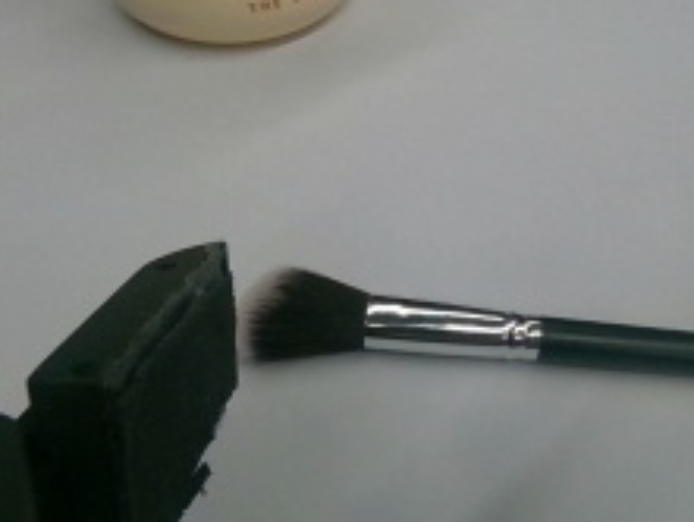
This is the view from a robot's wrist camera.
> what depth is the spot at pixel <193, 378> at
8.4 cm.
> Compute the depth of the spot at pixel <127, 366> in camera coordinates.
7.0 cm.
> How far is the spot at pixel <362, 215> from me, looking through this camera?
21.8 cm.
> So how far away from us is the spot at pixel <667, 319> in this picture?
19.2 cm.
